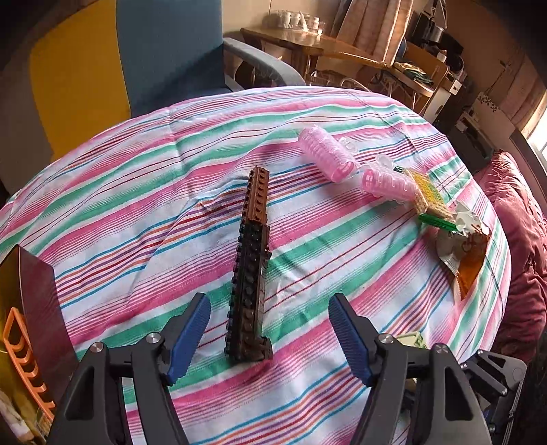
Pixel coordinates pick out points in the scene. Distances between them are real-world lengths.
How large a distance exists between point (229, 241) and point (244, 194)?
0.154ft

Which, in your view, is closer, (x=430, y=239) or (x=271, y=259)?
(x=271, y=259)

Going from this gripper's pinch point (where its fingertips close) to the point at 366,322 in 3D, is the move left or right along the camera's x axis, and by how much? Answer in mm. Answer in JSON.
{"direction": "right", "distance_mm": 47}

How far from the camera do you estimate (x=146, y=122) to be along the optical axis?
0.218m

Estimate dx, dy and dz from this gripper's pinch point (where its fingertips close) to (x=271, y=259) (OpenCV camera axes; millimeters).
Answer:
(2, -19, 32)

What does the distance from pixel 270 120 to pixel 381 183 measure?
156mm

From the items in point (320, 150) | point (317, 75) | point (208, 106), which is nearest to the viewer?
point (320, 150)

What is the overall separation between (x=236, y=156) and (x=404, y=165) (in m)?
0.233

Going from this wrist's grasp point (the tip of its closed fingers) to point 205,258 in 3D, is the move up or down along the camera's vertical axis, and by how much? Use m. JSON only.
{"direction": "up", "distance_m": 0.020}

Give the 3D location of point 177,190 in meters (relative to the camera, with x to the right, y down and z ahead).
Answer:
(-0.084, -0.045, 0.178)

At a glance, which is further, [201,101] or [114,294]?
[201,101]

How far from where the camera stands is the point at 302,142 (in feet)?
0.662

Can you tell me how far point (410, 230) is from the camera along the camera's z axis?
19.2cm

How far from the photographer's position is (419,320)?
0.484ft

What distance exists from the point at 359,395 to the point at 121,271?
210 millimetres

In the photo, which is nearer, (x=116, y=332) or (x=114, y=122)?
(x=116, y=332)

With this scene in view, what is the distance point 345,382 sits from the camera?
0.121 m

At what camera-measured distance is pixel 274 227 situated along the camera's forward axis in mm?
175

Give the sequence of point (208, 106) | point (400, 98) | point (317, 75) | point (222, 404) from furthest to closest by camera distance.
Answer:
point (400, 98), point (317, 75), point (208, 106), point (222, 404)

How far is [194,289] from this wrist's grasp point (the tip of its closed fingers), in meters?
0.055

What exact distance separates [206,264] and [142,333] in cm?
7.4

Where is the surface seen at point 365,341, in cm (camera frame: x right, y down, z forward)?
(4.0, 4.2, 7.3)

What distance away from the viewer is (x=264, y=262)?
0.470 feet

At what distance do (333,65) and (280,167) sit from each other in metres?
1.326

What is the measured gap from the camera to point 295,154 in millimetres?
218

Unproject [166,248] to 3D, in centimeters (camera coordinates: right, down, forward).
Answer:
(-8.1, 0.7, 15.4)

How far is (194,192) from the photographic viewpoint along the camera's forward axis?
0.179 m
